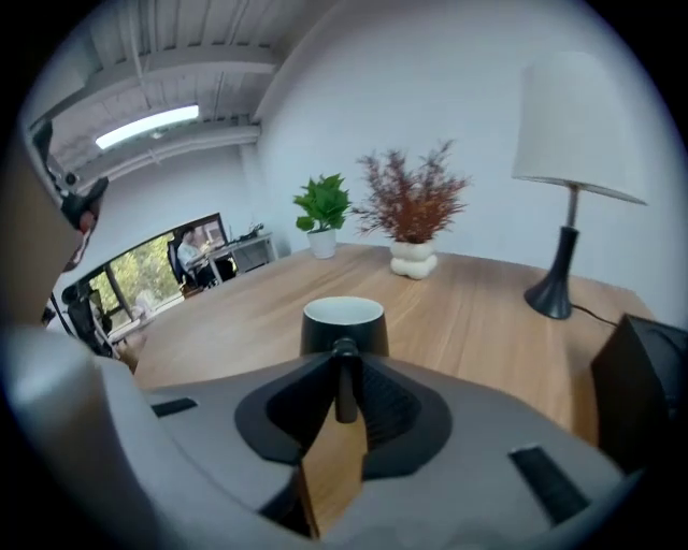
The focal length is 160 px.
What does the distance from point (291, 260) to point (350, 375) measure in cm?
61.1

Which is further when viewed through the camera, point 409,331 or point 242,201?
point 242,201

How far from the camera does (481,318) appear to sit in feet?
0.66

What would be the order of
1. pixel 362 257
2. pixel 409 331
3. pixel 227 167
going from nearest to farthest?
pixel 409 331 < pixel 362 257 < pixel 227 167

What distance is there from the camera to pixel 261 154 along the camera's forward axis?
228.3cm

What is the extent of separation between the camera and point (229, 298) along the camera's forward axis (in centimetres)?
42.0

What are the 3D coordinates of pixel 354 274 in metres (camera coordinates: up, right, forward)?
(-0.004, 0.022, 0.429)

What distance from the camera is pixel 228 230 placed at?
9.825 feet

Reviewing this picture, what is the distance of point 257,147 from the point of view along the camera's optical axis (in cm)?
238.2

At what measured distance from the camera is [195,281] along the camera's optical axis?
7.249 feet

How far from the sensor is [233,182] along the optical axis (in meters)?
2.71

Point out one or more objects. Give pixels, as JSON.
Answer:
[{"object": "black cup", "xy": [344, 322]}]

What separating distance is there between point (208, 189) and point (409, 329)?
4.06 m

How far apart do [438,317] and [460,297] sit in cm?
7.6

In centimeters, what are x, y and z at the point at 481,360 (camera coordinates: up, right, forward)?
(-10.4, 16.1, 14.5)

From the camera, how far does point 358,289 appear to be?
0.35m

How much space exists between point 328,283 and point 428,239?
10.08 inches

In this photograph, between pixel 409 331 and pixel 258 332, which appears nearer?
pixel 409 331
